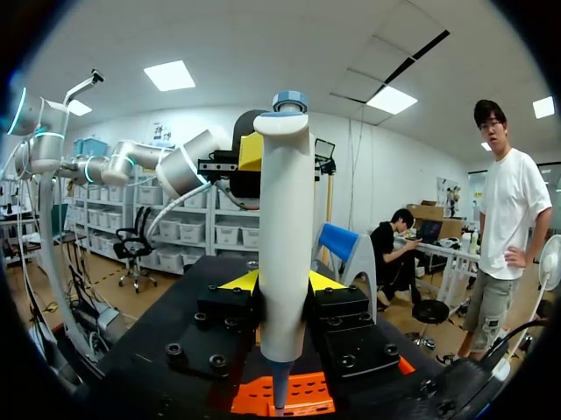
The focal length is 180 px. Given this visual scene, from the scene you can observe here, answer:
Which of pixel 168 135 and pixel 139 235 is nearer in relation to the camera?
pixel 139 235

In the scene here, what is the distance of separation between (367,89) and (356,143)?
1.054 metres

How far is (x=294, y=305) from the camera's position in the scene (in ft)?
0.284

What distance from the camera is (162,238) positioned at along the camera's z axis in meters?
1.990

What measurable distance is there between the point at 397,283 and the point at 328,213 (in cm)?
124.4

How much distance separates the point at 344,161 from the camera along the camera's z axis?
9.272ft

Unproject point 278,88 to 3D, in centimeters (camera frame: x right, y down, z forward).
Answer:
(-8.0, -159.3, 219.4)

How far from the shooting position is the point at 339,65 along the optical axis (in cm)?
156.6

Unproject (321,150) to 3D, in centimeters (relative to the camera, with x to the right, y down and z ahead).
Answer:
(42.4, -62.1, 202.2)

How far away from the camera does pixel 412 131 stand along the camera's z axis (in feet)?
9.214

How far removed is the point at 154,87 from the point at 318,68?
231.9 centimetres

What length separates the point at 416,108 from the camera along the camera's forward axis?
6.612ft

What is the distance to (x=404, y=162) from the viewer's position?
3030 mm

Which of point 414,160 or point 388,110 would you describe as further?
point 414,160

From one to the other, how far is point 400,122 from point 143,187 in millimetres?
4168

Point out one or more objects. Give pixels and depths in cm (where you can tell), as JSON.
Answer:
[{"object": "white pipette", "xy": [285, 237], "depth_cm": 8.3}, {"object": "orange bin", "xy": [298, 392]}]

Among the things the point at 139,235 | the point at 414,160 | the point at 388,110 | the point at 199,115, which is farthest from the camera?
the point at 414,160

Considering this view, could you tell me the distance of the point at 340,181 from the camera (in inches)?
110.66
